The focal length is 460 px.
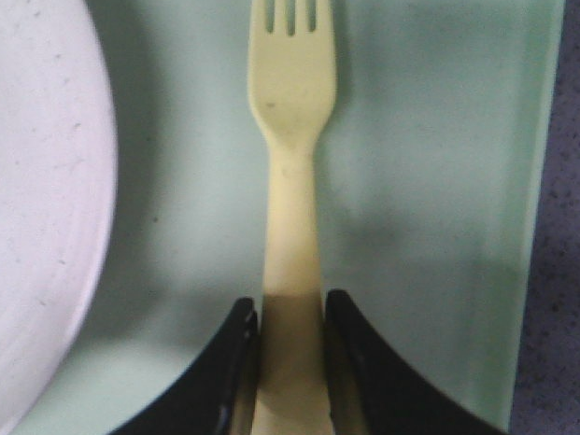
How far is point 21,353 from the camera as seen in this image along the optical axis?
0.131 meters

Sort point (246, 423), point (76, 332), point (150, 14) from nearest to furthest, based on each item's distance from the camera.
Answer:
point (246, 423) → point (76, 332) → point (150, 14)

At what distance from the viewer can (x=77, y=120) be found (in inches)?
5.25

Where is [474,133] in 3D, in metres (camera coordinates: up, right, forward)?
(0.026, 0.057, 0.142)

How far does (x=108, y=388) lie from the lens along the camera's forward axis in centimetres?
14.3

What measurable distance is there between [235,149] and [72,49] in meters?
0.052

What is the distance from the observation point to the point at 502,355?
5.64 inches

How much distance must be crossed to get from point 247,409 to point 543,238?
0.383 feet

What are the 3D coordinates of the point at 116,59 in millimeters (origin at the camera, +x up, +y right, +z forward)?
(48, -53, 140)

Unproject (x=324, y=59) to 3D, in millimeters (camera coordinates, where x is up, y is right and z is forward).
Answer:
(44, 10, 126)

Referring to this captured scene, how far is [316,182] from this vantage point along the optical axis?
0.466 feet

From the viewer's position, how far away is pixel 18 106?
13.9 centimetres

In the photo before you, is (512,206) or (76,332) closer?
(76,332)

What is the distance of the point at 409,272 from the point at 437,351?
2.6cm

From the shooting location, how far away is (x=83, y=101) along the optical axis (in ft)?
0.425

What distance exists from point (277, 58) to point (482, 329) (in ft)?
0.333

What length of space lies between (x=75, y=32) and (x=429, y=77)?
0.102 m

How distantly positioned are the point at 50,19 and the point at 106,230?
63 millimetres

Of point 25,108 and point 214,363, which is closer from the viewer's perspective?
point 214,363

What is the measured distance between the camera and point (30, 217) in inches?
5.48

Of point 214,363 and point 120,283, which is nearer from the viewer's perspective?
point 214,363

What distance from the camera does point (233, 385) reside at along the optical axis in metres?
0.077

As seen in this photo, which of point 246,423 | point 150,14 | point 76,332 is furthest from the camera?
point 150,14
